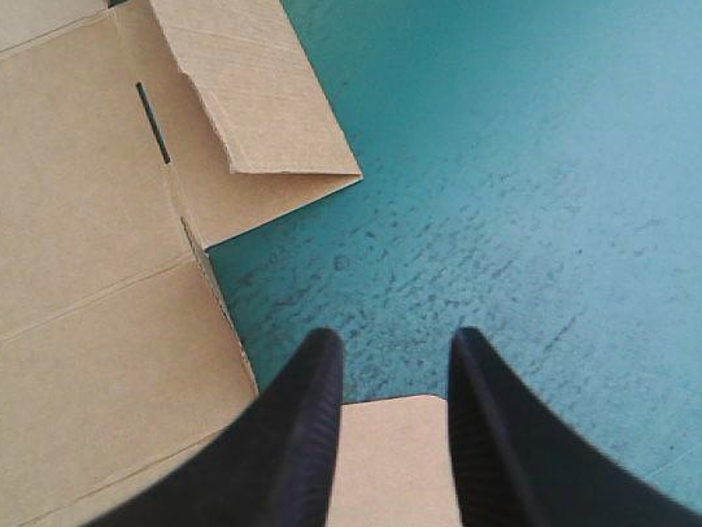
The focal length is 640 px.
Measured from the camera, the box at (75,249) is 0.380m away.
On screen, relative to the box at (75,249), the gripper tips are lower.
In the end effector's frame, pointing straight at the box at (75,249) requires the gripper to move down.
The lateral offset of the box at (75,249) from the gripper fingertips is 0.183m to the left.
